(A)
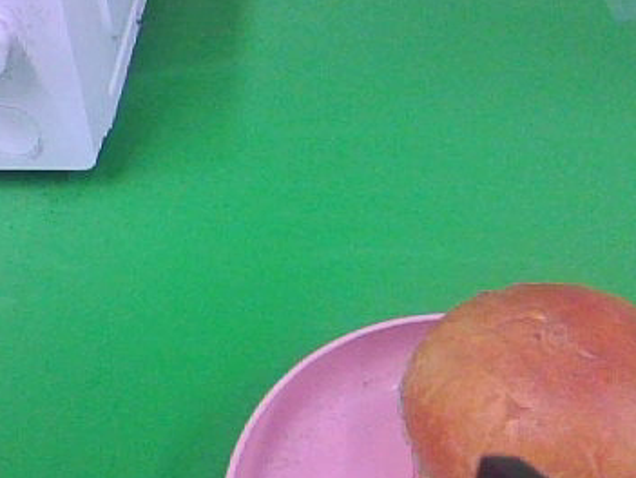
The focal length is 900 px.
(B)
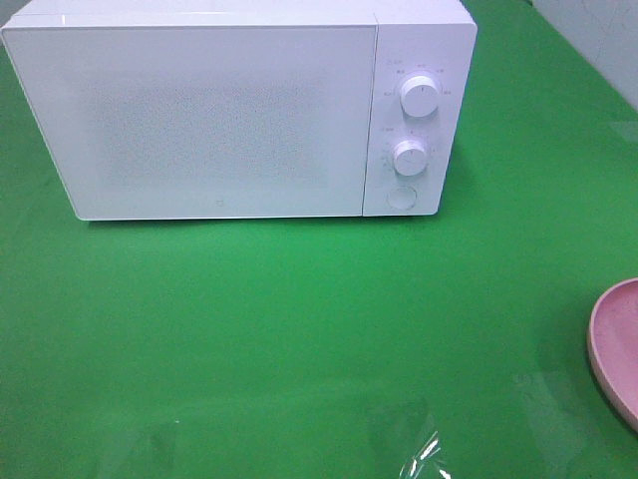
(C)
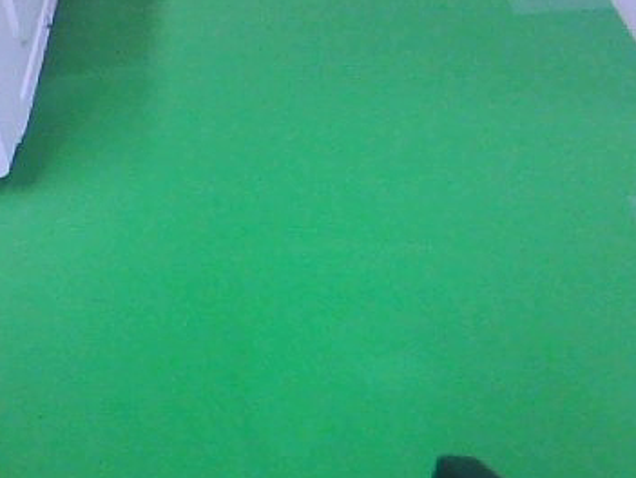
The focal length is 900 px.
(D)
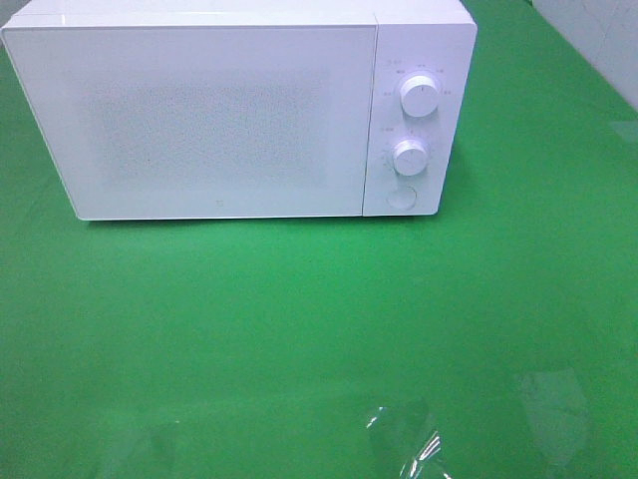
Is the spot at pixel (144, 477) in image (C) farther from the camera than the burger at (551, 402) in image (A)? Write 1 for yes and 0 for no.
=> 1
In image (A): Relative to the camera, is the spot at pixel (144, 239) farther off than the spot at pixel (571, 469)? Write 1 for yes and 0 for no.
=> 1
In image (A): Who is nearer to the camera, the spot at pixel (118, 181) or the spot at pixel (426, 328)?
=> spot at pixel (426, 328)
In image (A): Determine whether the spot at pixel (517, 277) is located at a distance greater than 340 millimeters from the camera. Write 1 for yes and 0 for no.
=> 1
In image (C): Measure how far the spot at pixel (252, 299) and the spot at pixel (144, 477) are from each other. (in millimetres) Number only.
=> 115
